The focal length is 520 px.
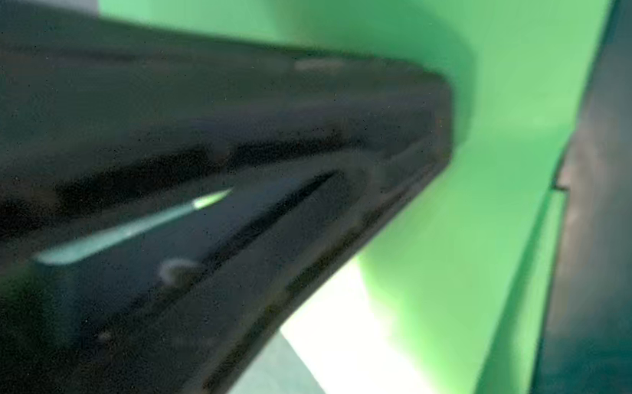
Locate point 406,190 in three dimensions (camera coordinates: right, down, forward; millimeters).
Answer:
(13, -1, 72)

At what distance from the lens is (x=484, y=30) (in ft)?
0.230

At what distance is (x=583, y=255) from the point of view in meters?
0.071

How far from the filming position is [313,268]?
0.071 metres

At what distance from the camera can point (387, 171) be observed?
0.067 metres

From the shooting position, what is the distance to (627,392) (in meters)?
0.073

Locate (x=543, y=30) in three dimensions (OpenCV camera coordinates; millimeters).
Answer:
(31, -21, 65)

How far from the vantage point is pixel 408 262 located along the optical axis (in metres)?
0.091

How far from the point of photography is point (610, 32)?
2.36 inches

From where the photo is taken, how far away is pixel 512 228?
77 millimetres

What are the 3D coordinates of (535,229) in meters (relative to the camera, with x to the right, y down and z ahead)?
(0.034, 0.005, 0.074)

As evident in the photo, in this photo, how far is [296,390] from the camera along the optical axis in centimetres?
12.6
